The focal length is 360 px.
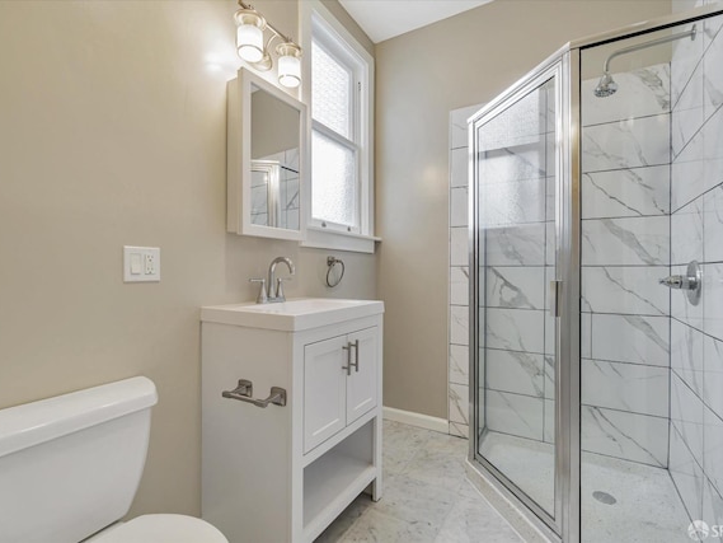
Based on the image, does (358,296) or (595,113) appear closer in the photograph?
(595,113)

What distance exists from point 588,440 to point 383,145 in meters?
2.16

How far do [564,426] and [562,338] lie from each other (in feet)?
1.09

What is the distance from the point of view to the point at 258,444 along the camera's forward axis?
1.23 m

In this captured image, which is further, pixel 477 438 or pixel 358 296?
pixel 358 296

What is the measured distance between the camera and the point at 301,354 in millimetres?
1186

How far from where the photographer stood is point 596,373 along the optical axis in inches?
59.9

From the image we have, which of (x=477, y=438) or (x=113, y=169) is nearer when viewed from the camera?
(x=113, y=169)

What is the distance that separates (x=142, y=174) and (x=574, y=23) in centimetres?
238

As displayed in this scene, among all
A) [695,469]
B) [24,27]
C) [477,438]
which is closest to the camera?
[24,27]

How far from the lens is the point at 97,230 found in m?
1.10

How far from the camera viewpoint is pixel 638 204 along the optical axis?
1.64 metres

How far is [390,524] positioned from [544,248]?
4.60 ft

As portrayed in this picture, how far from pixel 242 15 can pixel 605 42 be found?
1.40 m

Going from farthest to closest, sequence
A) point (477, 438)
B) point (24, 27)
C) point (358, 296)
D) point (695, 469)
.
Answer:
point (358, 296) → point (477, 438) → point (695, 469) → point (24, 27)

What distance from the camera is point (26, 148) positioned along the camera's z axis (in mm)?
960

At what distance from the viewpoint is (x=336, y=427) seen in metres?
1.36

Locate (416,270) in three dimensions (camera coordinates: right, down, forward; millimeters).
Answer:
(388, -9, 2507)

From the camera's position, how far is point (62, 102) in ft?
3.38

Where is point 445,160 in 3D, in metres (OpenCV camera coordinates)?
(0.57, -0.74, 2.39)

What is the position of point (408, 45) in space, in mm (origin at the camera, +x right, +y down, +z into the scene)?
(339, -1620, 2547)

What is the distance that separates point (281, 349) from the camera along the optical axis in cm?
118

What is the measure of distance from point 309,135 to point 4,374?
1.50 meters
